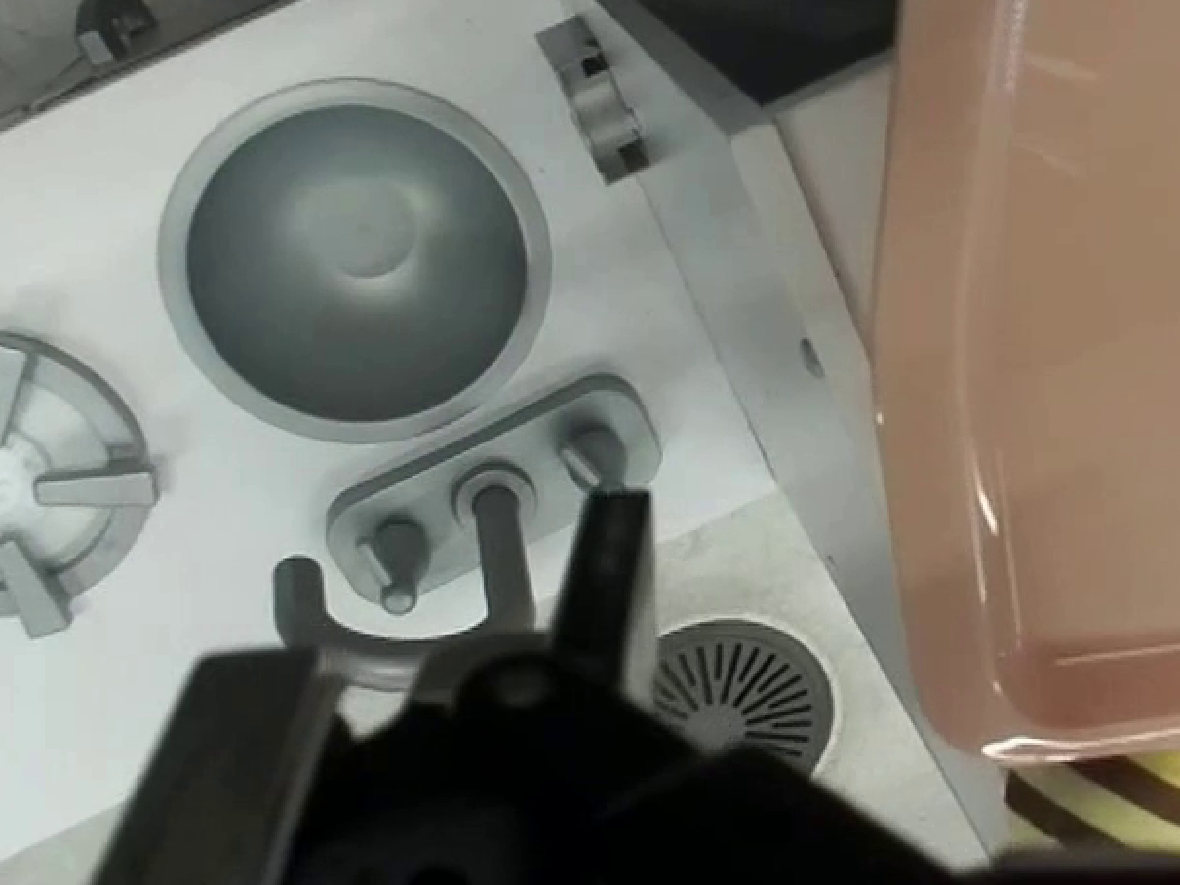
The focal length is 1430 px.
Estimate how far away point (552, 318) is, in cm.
63.9
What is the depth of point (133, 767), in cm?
67.5
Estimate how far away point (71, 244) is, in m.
0.587
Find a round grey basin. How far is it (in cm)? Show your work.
Position in the image: (355, 246)
Opposite edges: (162, 228), (545, 292)
Size in pixels = √((545 - 162)² + (292 - 228)²) = 388 px
Real size ≈ 15.9 cm
Distance from the camera = focal length · real size / size in pixels = 1430 · 15.9 / 388 = 58.6 cm
